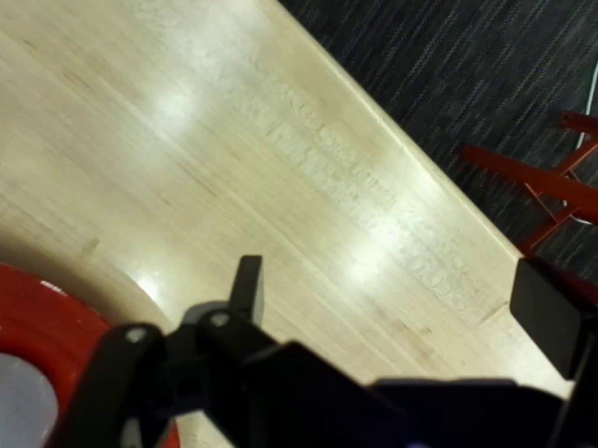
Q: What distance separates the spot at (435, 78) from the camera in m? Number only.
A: 1.205
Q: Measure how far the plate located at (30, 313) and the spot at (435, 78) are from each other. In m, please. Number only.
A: 1.166
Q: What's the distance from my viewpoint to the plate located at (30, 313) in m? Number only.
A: 0.248
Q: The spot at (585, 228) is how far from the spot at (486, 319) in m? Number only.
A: 1.274
